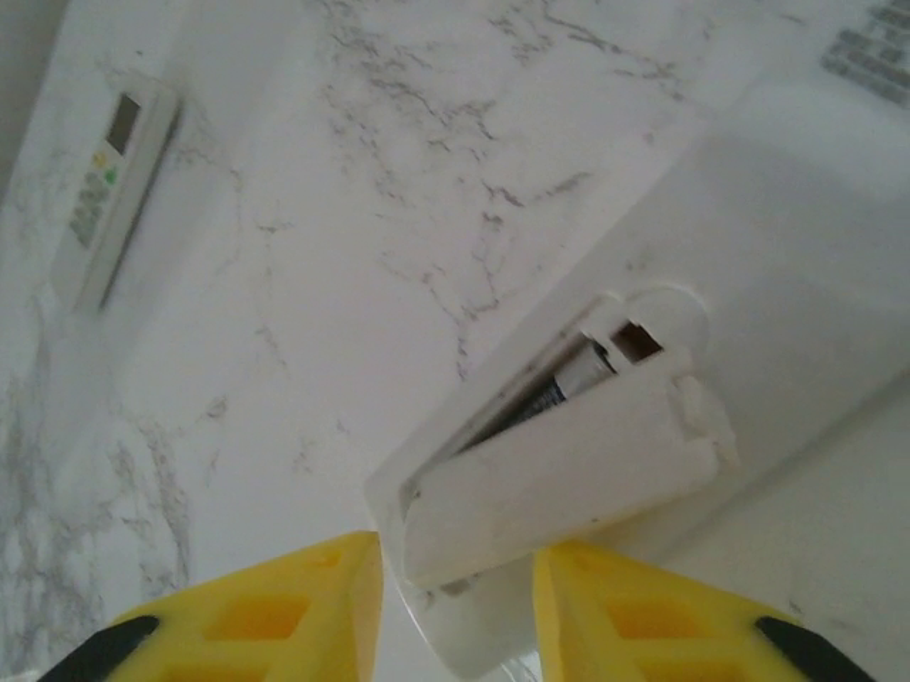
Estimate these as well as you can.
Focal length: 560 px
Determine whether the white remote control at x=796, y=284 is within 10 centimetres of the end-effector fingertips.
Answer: Yep
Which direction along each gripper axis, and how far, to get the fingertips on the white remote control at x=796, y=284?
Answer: Right by 4.9 centimetres; up by 4.6 centimetres; forward by 0.8 centimetres
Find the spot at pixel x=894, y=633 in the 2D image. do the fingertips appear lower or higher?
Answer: Higher
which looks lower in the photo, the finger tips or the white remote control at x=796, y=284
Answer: The finger tips
